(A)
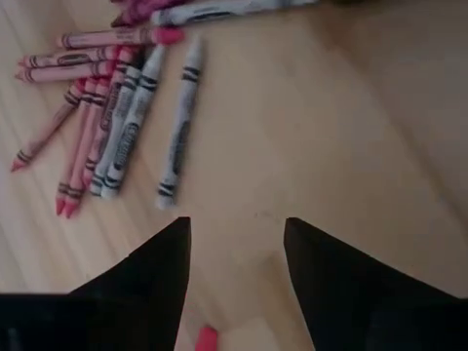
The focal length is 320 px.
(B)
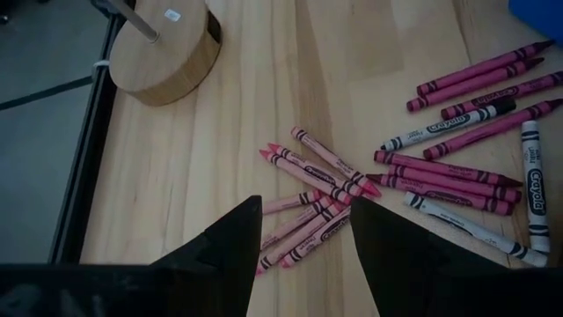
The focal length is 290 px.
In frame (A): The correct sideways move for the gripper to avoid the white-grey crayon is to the right.
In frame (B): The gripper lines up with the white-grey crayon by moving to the right.
